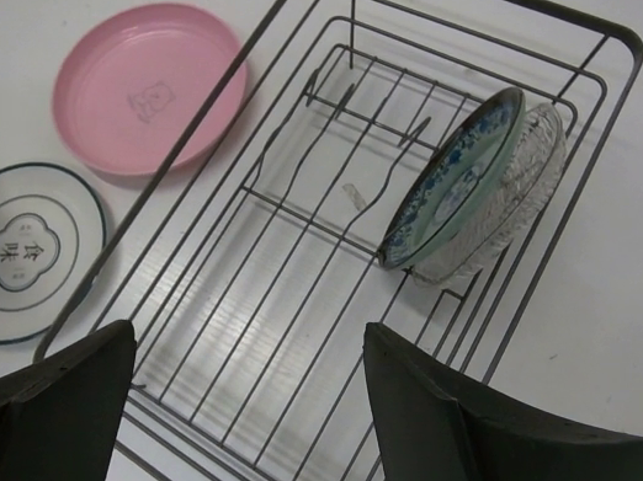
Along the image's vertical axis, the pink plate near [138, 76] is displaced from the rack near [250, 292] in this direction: up.
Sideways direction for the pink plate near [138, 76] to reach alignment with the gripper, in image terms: right.
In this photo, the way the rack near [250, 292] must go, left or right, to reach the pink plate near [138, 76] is left.
